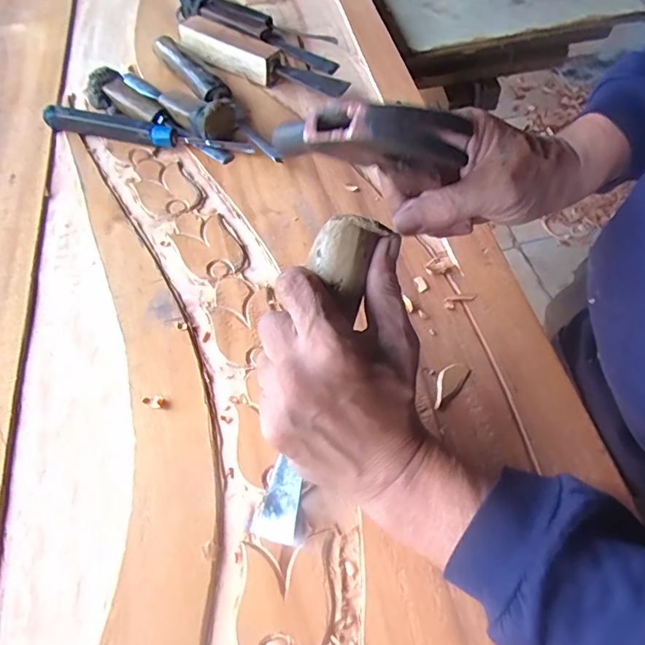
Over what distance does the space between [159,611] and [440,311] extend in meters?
0.29

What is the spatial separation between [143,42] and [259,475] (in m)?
0.55

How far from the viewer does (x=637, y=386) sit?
1.107 ft

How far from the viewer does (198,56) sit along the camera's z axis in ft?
1.91

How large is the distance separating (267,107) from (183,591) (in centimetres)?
48.2

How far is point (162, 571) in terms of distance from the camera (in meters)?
0.30

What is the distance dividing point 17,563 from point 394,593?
236 millimetres

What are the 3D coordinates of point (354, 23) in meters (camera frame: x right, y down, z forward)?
(0.042, -0.388, 0.642)

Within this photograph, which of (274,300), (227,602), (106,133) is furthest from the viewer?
(106,133)

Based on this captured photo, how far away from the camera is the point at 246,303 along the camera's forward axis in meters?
0.41

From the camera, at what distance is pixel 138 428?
0.35 meters

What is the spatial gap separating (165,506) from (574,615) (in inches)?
9.49

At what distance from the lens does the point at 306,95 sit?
568mm

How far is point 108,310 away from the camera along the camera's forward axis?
0.41 metres

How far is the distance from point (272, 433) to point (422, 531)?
100mm

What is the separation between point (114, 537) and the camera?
31.9cm

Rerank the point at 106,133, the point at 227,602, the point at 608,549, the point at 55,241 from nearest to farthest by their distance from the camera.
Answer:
the point at 608,549
the point at 227,602
the point at 55,241
the point at 106,133

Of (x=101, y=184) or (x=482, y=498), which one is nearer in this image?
(x=482, y=498)

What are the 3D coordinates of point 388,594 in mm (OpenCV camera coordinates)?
(40, 164, 298)

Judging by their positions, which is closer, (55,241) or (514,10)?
(55,241)

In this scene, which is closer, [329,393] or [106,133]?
[329,393]

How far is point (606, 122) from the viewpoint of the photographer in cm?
33.0

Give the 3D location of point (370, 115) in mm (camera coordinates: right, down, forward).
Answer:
(25, -109, 260)
